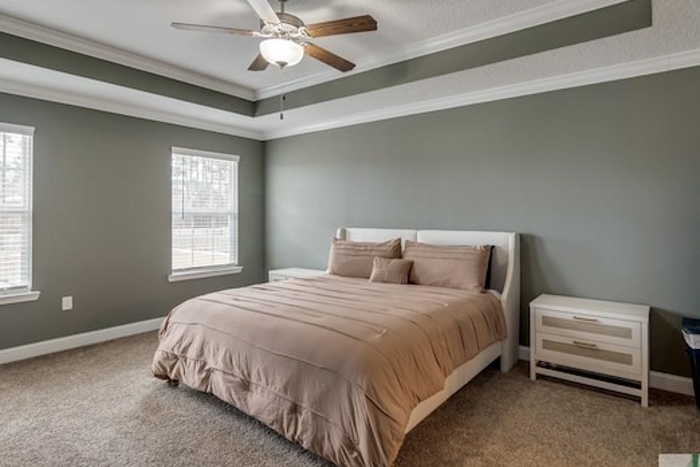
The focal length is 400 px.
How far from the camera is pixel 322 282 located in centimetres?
369

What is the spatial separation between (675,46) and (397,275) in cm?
266

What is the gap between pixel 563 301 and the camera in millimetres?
3075

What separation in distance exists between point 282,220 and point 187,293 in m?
1.51

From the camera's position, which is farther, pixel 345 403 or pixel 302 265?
pixel 302 265

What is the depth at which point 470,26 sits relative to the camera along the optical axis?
113 inches

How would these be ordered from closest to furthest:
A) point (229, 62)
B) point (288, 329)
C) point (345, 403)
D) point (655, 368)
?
point (345, 403) → point (288, 329) → point (655, 368) → point (229, 62)

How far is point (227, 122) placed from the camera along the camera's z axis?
5041 mm

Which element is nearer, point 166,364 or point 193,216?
point 166,364

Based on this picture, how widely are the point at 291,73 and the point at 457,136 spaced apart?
1770 millimetres

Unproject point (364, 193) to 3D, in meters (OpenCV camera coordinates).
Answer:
(0.18, -0.47, 4.70)

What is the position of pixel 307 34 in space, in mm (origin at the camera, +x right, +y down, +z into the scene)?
(-247, -1196, 2390)

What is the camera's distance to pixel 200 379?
106 inches

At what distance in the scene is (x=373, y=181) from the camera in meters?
4.61

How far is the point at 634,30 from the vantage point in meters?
2.36

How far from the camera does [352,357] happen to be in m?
1.95

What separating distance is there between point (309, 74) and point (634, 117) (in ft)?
9.52

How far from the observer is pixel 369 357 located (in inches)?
75.8

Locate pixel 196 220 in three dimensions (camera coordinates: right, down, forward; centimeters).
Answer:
(-189, -16, 507)

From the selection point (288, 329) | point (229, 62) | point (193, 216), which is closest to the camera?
point (288, 329)

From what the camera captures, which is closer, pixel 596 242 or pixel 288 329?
pixel 288 329

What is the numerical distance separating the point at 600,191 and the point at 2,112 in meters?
5.10

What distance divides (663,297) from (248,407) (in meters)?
3.02
